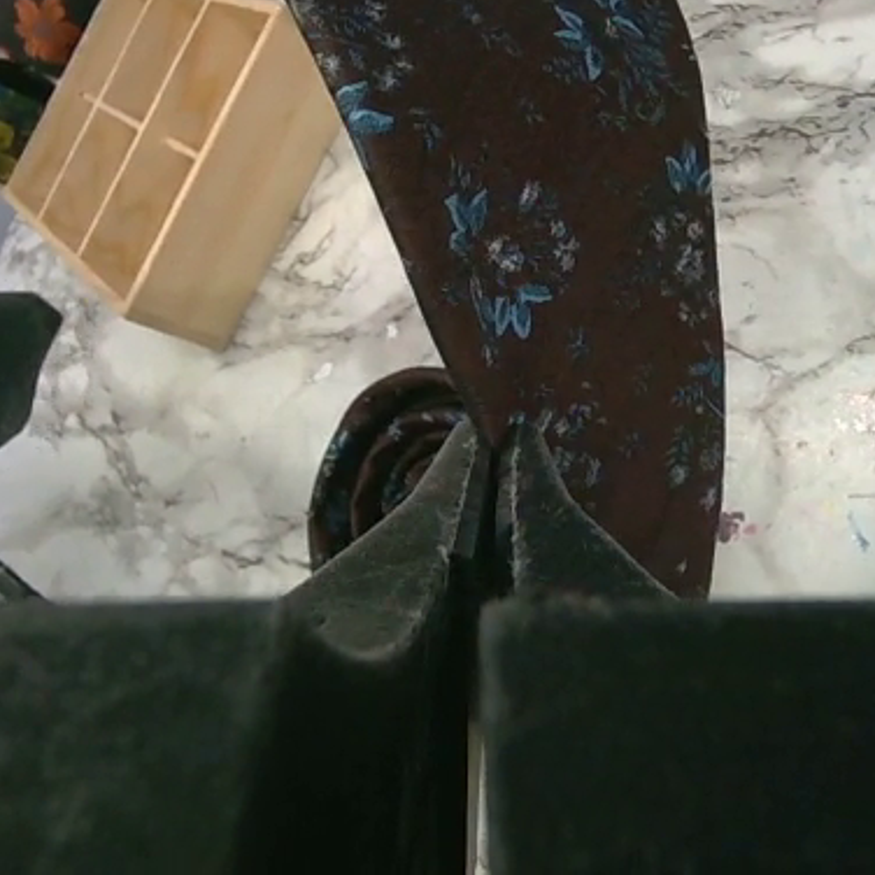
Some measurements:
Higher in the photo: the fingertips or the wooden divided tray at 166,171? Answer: The wooden divided tray at 166,171
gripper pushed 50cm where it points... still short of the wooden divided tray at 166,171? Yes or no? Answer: No
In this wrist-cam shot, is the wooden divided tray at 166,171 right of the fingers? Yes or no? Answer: No
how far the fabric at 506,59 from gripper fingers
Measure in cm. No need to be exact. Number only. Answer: 6
